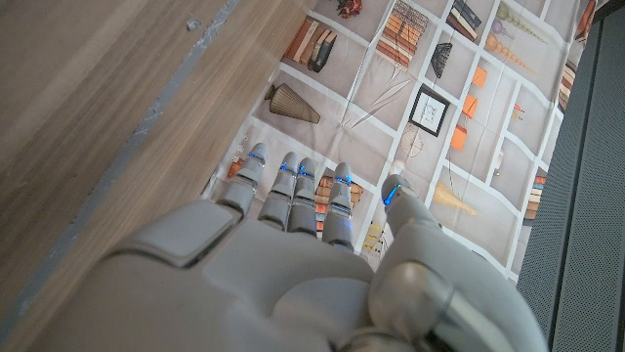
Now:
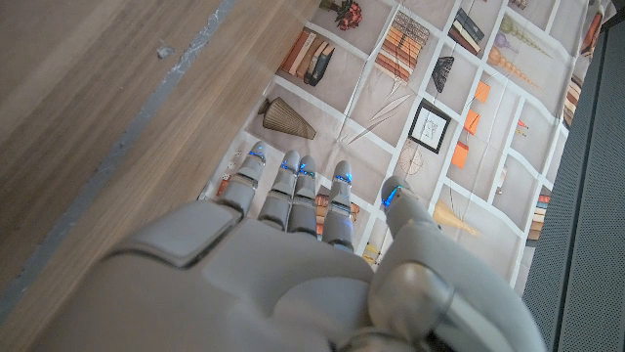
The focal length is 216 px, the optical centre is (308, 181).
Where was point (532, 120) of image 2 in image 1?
[528, 104]
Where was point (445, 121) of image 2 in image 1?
[444, 106]
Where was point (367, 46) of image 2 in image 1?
[368, 33]
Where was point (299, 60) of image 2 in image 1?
[303, 47]
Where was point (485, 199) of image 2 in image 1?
[484, 181]
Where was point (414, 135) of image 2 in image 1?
[414, 119]
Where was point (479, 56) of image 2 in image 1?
[477, 42]
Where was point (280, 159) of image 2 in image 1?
[287, 143]
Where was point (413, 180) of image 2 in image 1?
[414, 162]
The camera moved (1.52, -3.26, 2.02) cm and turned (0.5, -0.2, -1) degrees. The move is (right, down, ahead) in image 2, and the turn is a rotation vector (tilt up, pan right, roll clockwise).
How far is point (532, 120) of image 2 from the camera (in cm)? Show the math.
Match in image 1: (528, 104)
Lens distortion: small, but non-square pixels can throw off triangulation
Depth ≈ 62.3 cm
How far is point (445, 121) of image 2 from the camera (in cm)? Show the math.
Match in image 1: (444, 106)
Lens distortion: small, but non-square pixels can throw off triangulation
Depth ≈ 55.5 cm
